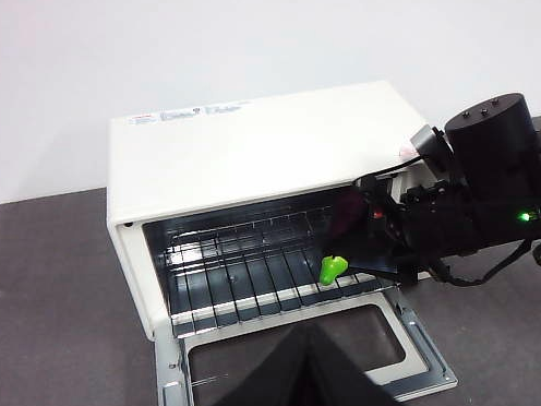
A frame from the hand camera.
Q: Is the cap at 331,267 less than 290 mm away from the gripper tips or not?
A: no
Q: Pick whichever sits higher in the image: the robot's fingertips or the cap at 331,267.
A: the cap at 331,267
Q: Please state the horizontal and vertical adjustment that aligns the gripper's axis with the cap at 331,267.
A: right: 25 mm, then down: 137 mm
